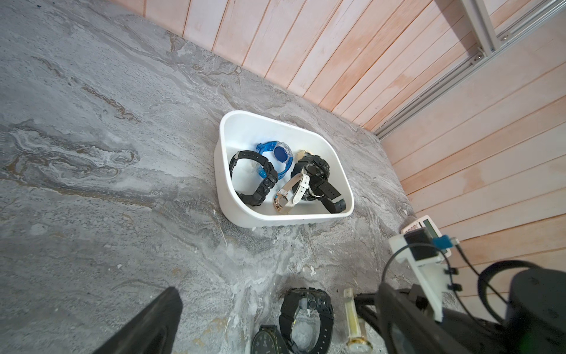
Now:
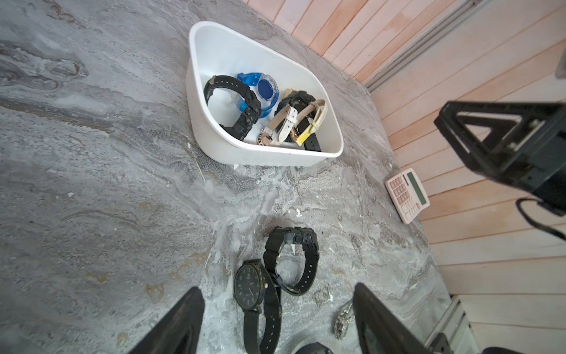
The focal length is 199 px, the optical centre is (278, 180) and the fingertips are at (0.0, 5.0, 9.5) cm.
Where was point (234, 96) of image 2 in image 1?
[254, 165]
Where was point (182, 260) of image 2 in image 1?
[205, 326]
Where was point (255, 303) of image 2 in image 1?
out of view
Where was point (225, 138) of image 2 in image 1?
[246, 212]
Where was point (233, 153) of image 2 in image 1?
[252, 221]
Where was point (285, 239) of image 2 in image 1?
[299, 305]
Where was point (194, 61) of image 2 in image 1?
[223, 143]
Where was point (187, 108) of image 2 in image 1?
[214, 177]
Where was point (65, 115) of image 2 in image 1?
[120, 196]
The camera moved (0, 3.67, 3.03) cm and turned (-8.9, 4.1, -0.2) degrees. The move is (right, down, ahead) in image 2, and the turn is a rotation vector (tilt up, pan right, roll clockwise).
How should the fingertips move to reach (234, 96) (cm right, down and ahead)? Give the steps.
Same point in image 1: (254, 165)
Lens distortion: small, but non-square pixels can throw off triangulation
Estimated depth ~ 29.4 cm
Right of the camera ~ -6.5 cm
Down from the camera ~ -11.6 cm
From the fingertips = (right, down, depth) - fingertips = (-6.5, -11.6, 29.4) - (0.0, 5.0, 9.5) = (-6.5, -16.6, 19.9) cm
Between the fingers? no
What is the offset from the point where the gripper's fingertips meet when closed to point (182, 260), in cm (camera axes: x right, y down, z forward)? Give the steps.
Same point in image 1: (205, 326)
Lens distortion: small, but non-square pixels can throw off triangulation
Estimated depth ~ 19.1 cm
Right of the camera ~ -9.1 cm
Down from the camera ~ 7.2 cm
From the fingertips = (right, down, depth) - fingertips = (-9.1, 7.2, 19.1) - (0.0, 5.0, 9.5) = (-9.1, 2.2, 9.6) cm
Between the fingers? no
